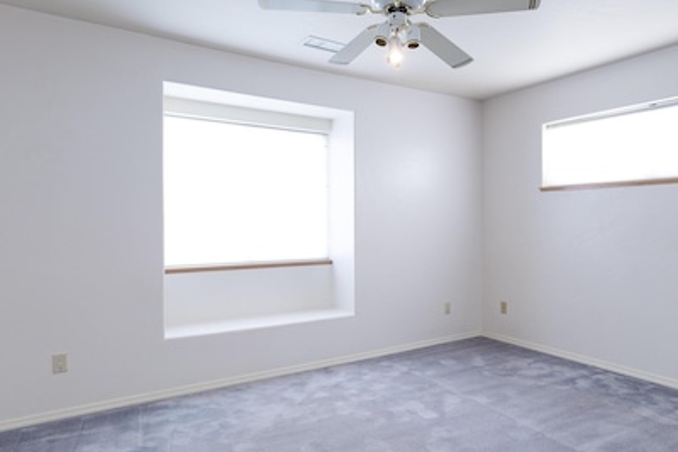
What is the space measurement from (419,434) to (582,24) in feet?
8.88

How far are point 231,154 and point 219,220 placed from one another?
577mm

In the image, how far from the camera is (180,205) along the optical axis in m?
3.99

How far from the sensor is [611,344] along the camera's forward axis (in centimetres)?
371

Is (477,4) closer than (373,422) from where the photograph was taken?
Yes

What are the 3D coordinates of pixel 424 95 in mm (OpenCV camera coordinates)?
(851, -1268, 4598)

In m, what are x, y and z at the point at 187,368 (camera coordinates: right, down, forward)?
(-1.05, 1.01, 3.50)

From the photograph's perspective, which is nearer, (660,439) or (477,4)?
(477,4)

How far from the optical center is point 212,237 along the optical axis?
4141mm

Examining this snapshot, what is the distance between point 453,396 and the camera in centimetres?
321

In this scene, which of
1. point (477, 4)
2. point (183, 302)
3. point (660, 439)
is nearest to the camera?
point (477, 4)

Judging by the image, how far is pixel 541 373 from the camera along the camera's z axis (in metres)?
3.64

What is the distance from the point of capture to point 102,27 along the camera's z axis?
10.7 ft

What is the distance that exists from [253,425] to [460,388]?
4.77ft

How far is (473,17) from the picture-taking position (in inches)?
113

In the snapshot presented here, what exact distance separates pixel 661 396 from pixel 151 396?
3456 millimetres

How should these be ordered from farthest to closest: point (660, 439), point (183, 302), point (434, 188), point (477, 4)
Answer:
point (434, 188), point (183, 302), point (660, 439), point (477, 4)

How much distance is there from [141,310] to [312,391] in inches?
50.9

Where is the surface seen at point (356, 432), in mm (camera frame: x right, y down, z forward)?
(114, 1174, 2725)

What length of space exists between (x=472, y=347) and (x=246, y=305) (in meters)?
2.11

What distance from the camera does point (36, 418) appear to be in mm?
3031

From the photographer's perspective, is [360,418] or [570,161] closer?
[360,418]

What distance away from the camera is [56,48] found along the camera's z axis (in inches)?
123
